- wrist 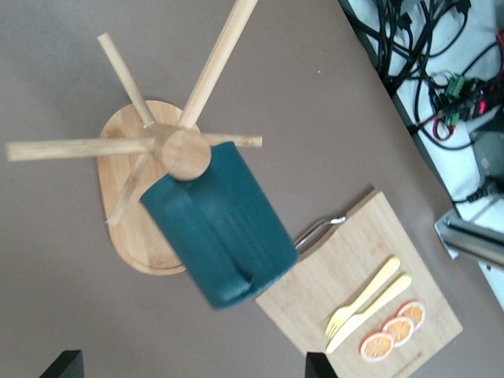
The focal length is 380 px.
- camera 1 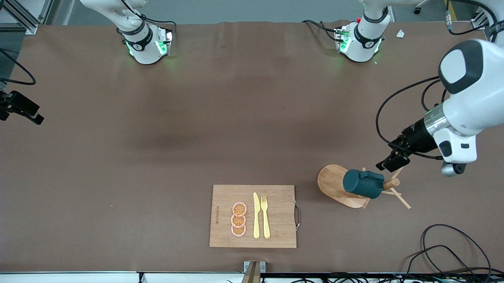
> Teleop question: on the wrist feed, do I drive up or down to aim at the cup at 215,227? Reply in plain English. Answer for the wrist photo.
For pointing at the cup at 215,227, the required shift in the wrist image is up.
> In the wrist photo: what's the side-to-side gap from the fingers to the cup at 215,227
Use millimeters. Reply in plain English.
For the fingers to line up with the cup at 215,227, the hand should shift 9 mm to the right.
